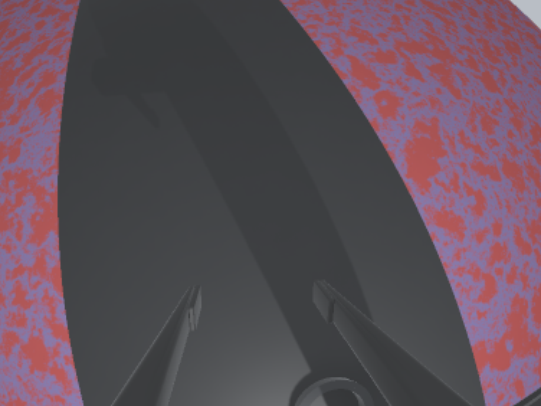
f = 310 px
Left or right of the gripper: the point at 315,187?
right
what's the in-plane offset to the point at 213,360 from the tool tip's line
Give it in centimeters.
left: 3.4, down: 17.8
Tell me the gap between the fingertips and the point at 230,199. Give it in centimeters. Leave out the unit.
30.8
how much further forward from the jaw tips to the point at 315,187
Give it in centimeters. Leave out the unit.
30.9
